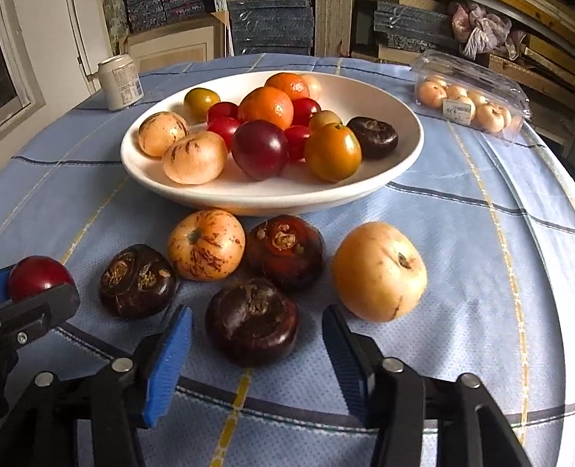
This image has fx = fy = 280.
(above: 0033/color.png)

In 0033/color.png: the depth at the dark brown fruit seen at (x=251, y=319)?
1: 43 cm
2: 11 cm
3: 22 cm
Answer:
2
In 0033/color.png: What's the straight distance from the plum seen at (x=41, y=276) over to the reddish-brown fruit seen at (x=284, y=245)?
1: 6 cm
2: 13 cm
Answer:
2
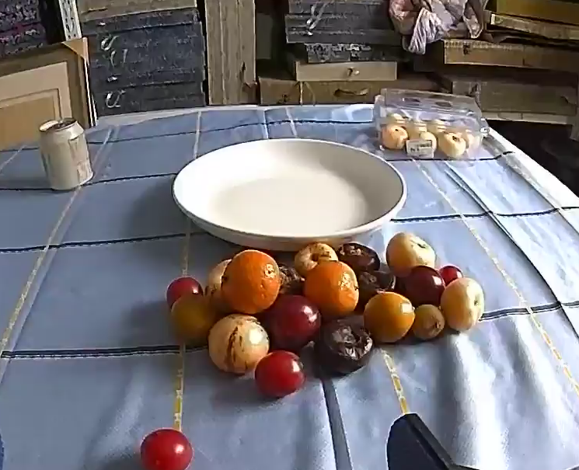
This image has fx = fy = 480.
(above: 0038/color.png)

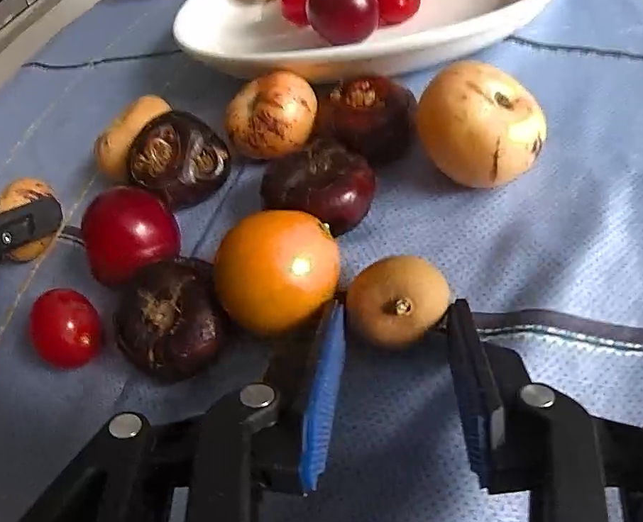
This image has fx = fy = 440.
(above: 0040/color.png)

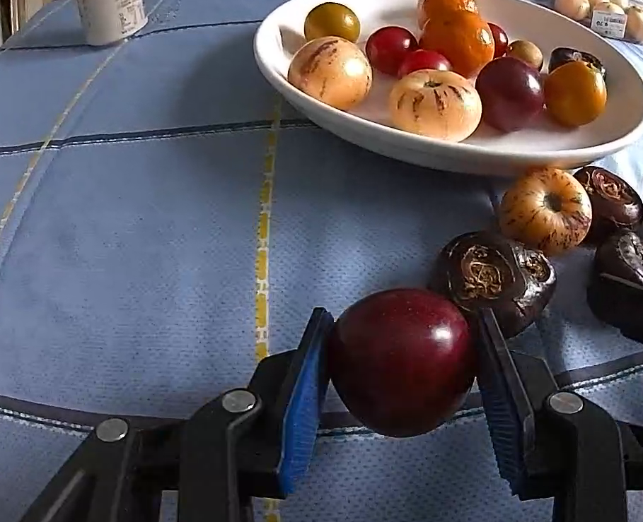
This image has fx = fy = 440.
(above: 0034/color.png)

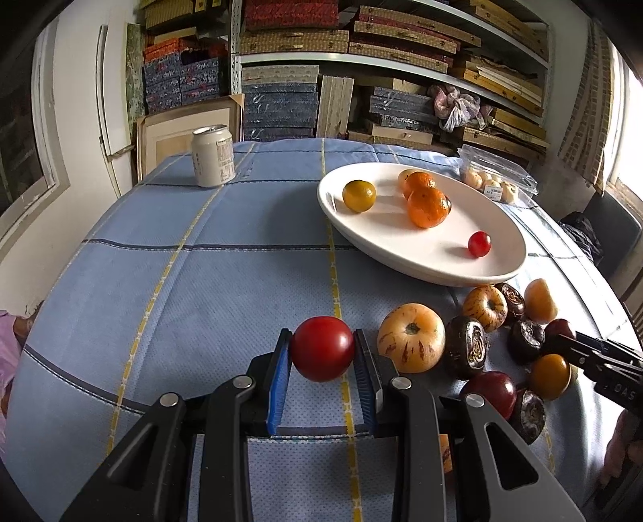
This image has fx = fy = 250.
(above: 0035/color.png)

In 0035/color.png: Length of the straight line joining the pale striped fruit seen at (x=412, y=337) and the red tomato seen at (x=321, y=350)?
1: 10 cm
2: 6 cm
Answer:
2
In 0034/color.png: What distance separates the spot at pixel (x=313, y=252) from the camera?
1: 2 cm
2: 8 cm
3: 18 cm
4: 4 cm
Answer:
3
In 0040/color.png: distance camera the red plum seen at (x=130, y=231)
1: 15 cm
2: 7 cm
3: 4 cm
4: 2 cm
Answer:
1
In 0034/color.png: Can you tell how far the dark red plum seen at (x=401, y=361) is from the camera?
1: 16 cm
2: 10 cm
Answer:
2
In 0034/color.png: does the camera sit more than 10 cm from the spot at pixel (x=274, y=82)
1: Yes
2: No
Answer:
1
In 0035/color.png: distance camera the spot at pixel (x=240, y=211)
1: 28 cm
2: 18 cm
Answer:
1
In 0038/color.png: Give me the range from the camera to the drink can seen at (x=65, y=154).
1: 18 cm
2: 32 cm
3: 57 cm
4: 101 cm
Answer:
3
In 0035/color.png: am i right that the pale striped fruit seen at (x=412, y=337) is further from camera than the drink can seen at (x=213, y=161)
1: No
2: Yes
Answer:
1
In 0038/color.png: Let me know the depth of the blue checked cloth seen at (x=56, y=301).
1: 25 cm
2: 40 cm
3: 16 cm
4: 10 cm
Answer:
2
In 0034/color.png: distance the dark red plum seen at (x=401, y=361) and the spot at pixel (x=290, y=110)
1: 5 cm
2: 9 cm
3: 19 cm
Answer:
3
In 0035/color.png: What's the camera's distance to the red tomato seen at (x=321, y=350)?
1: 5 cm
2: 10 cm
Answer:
2
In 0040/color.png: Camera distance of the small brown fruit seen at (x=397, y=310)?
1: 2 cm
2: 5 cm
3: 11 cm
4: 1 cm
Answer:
3
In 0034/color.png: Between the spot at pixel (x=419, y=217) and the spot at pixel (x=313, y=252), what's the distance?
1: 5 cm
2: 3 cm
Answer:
1
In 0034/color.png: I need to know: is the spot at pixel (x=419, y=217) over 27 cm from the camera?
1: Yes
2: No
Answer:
2
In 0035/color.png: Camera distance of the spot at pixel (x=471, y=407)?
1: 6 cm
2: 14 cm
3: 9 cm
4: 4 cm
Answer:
1
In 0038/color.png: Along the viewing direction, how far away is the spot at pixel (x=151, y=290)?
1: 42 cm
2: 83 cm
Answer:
1
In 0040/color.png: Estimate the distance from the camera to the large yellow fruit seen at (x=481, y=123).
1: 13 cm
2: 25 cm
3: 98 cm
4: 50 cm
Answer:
1
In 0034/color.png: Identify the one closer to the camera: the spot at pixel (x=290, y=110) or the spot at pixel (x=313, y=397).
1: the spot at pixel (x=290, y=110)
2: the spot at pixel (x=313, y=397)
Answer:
2
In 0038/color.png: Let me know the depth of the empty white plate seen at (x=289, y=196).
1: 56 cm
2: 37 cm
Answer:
1
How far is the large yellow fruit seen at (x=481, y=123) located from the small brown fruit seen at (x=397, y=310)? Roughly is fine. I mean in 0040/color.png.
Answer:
7 cm
